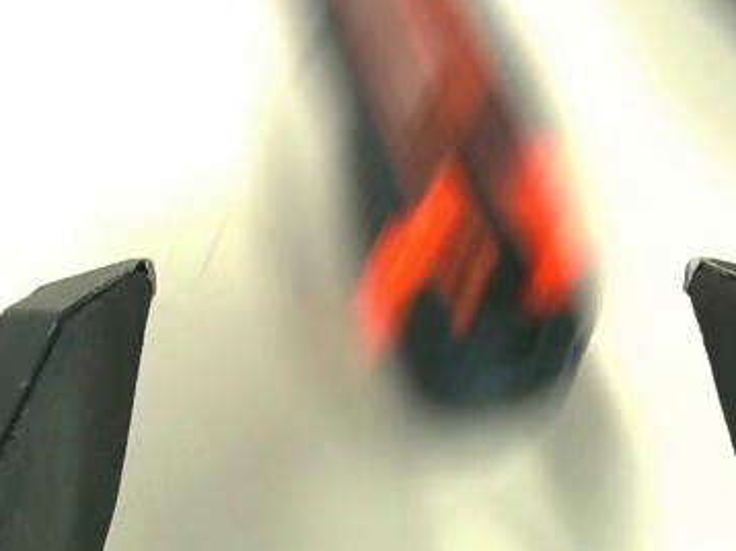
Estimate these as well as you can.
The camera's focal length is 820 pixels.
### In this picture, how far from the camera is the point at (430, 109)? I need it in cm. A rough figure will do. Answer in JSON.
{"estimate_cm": 13}

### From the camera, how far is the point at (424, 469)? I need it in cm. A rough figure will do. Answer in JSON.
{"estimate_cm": 12}

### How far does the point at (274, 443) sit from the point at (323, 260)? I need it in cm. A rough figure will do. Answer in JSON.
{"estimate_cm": 3}

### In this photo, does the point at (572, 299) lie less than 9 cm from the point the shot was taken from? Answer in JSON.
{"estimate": false}

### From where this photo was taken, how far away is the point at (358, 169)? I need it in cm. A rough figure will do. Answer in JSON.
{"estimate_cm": 14}

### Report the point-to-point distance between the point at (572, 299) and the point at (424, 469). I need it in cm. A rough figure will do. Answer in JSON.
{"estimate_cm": 3}

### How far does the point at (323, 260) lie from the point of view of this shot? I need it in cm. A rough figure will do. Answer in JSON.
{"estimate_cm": 14}

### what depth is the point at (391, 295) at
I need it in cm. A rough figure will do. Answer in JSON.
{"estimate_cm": 13}

